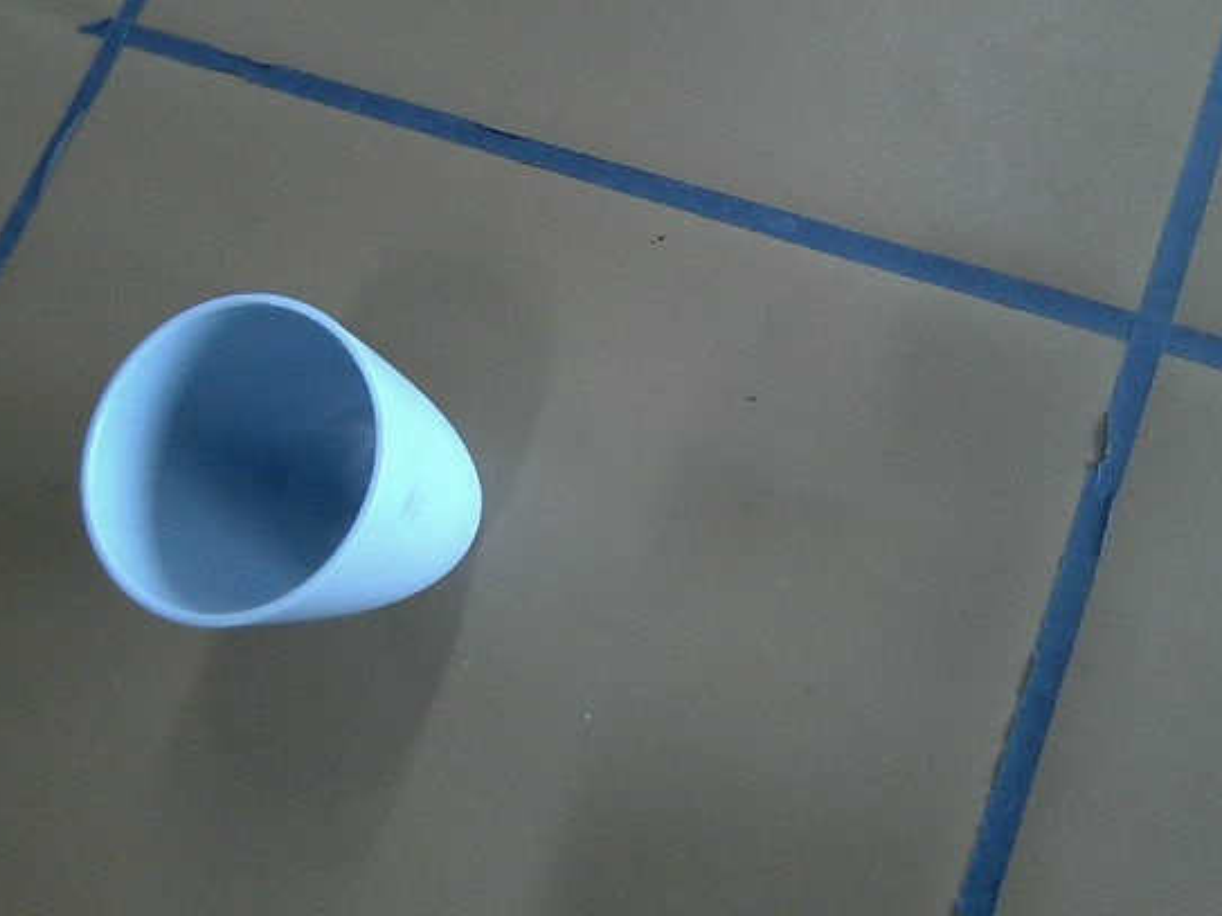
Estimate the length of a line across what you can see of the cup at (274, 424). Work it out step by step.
Actual size: about 7.8 cm
Endpoints: (264, 295), (291, 620)
Apparent size = sqrt((291 - 264)^2 + (620 - 295)^2) = 326 px
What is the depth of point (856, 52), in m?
0.360
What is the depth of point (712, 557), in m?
0.325
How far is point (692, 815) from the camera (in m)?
0.307
